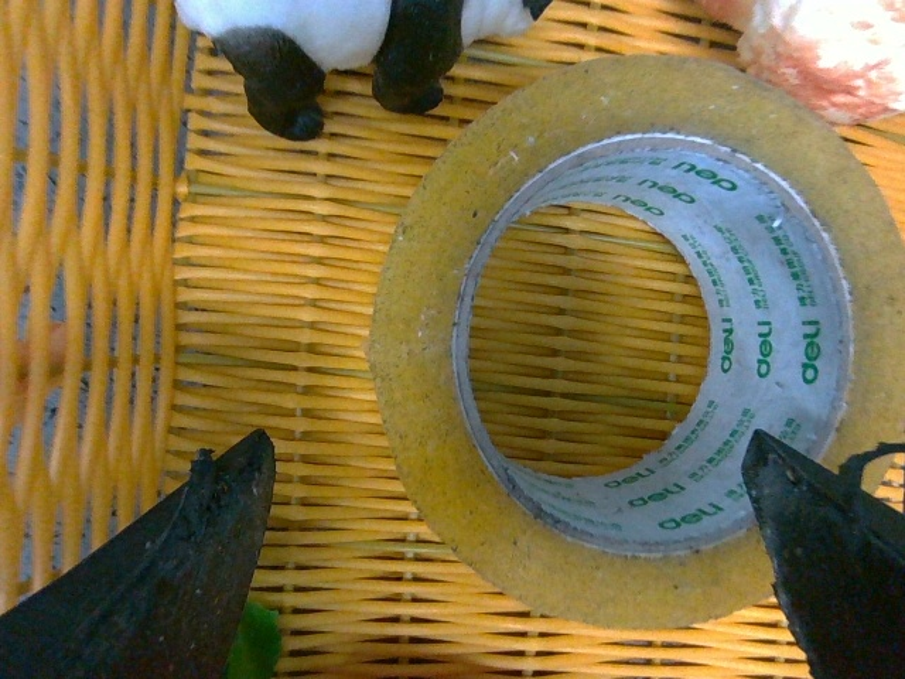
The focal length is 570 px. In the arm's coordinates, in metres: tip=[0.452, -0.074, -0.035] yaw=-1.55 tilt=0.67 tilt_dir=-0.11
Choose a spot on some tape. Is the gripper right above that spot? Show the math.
Tape: at (420, 361)
Where the gripper would land: (505, 449)
Gap right in the image: about -0.017 m
Gap up in the image: about 0.015 m
Image right, in the arm's axes = (cos(yaw), sin(yaw)) = (cos(-1.55), sin(-1.55)) = (0.021, -1.000)
Image up, in the arm's axes = (-sin(yaw), cos(yaw)) = (1.000, 0.021)
Move = gap right * image right + gap up * image up = -0.017 * (0.021, -1.000) + 0.015 * (1.000, 0.021) = (0.015, 0.017) m
New position = tip + move = (0.452, -0.074) + (0.015, 0.017) = (0.467, -0.057) m
Length of the move = sqrt(0.015^2 + 0.017^2) = 0.023 m
Lined up (within 0.02 m)? 0.023 >= 0.02, so no
